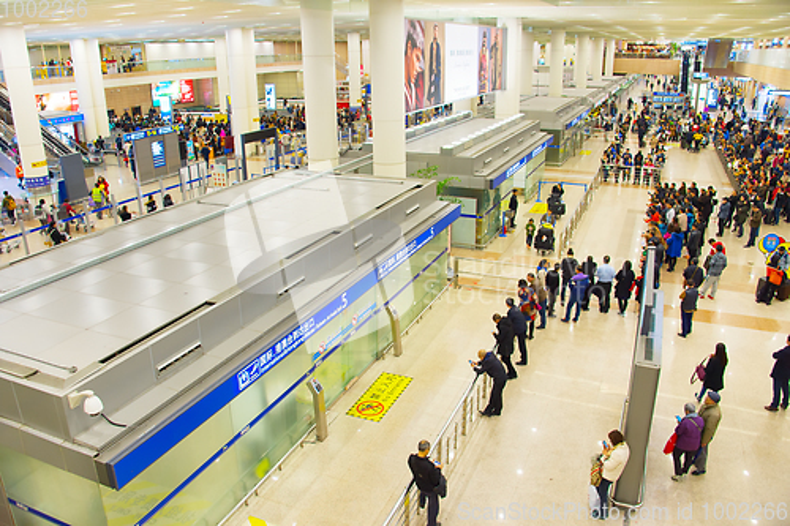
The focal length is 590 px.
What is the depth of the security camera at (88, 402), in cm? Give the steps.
Edge pixels: (68, 402), (103, 403)
Actual size ≈ 27.4 cm
Apparent size = sqrt((103 - 68)^2 + (403 - 402)^2) = 35 px
Depth = focal length * actual size / apparent size = 590 * 27.4 / 35 = 461.9 cm
